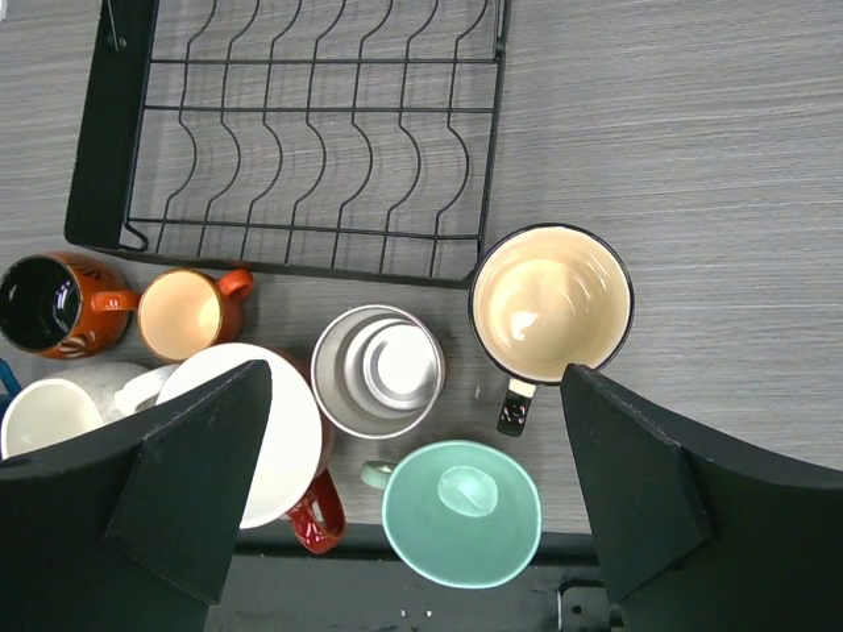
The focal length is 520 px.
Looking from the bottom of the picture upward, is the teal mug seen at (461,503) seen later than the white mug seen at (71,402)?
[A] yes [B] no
B
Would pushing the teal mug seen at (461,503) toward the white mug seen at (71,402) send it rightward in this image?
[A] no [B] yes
A
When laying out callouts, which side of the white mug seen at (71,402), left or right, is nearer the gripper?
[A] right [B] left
A
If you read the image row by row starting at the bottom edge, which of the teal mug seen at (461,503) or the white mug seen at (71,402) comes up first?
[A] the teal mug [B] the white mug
A
